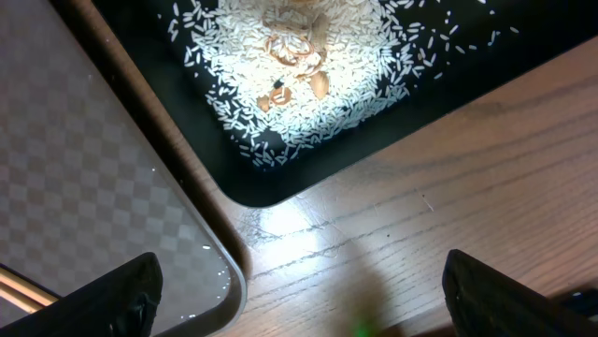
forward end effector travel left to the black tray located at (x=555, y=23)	5 in
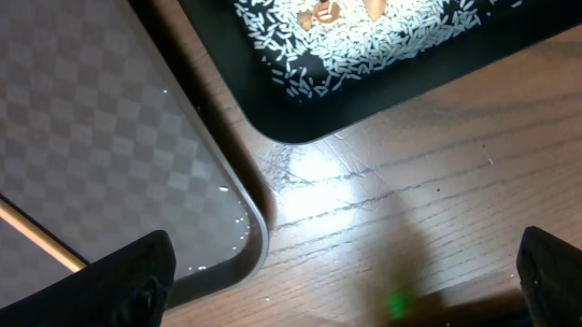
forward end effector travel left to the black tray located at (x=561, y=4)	5 in
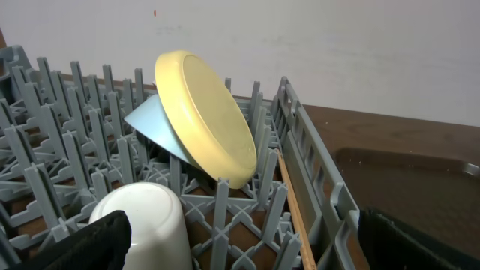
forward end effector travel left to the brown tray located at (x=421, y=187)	10 in
